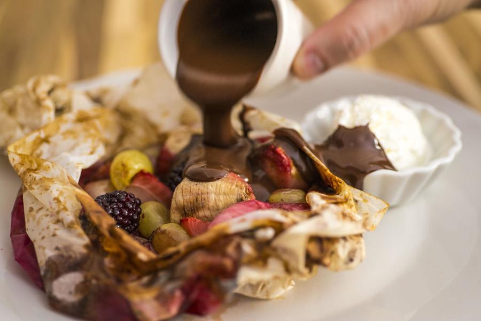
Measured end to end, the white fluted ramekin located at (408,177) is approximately 8.1 cm.
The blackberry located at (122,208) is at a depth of 34.6 cm.
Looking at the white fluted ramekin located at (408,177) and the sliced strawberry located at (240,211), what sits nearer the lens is the sliced strawberry.
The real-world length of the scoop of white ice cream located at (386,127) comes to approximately 5.6 cm.
